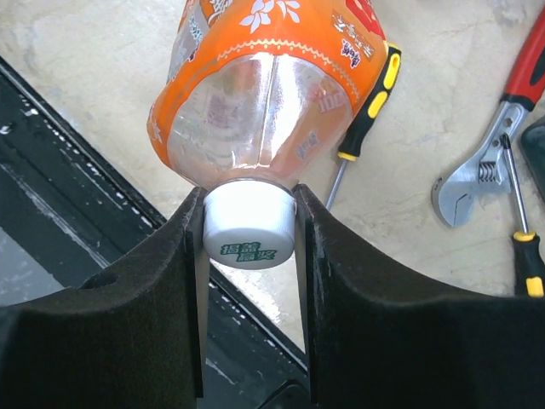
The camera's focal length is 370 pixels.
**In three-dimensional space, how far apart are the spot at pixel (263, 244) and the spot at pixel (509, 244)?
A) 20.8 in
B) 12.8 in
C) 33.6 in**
B

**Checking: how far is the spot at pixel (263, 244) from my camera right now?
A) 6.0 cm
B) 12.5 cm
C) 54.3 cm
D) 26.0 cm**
B

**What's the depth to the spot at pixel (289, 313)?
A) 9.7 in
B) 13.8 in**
B

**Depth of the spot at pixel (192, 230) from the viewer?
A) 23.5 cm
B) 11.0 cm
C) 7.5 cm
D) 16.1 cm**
B

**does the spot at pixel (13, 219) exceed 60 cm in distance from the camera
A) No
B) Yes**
A

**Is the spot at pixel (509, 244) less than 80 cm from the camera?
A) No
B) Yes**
B

